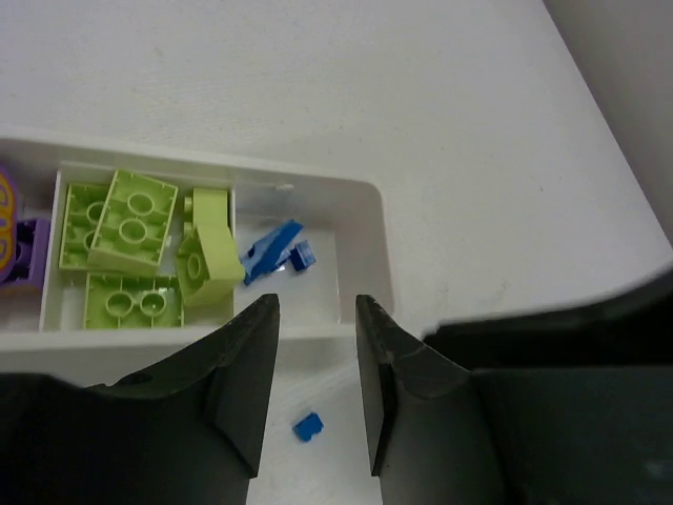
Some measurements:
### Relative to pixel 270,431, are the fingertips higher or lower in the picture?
higher

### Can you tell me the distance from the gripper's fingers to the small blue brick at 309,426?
5.3 in

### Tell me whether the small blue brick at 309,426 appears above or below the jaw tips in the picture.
below

